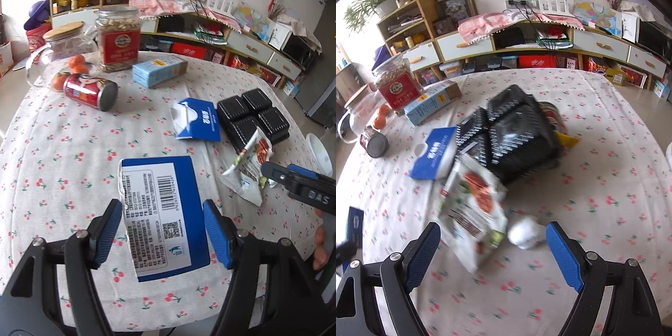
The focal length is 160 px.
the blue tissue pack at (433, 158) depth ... 196 mm.
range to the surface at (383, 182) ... 219 mm.
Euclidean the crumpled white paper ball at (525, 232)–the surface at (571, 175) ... 96 mm.
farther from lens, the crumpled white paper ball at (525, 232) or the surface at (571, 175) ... The surface at (571, 175).
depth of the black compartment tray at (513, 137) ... 135 mm.
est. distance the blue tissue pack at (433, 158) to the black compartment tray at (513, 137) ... 119 mm.
